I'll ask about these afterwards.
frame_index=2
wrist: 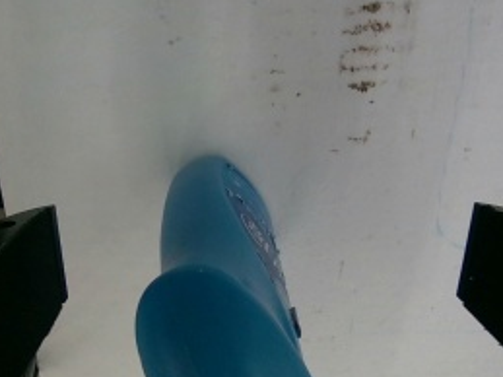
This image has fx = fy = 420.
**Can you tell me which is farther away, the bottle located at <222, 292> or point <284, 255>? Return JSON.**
{"answer": "point <284, 255>"}

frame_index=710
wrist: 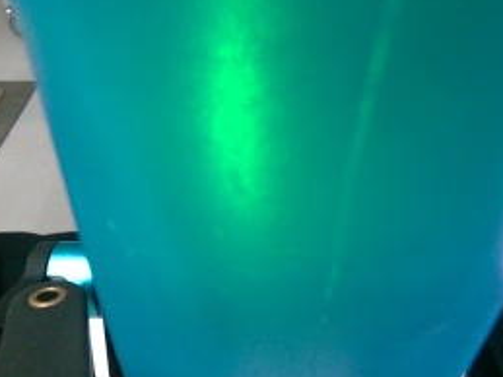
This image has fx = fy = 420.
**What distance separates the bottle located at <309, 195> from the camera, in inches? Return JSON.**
{"answer_in": 1.8}

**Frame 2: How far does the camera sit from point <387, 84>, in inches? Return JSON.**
{"answer_in": 10.8}

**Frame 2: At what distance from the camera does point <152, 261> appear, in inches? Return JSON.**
{"answer_in": 11.8}

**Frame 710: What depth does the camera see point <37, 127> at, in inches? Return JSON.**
{"answer_in": 52.7}

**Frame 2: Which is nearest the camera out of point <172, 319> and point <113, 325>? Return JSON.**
{"answer": "point <172, 319>"}

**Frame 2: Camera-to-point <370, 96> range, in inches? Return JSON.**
{"answer_in": 10.8}

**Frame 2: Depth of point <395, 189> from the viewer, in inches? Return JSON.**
{"answer_in": 11.7}

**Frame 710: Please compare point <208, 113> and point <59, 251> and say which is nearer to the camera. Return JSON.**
{"answer": "point <208, 113>"}

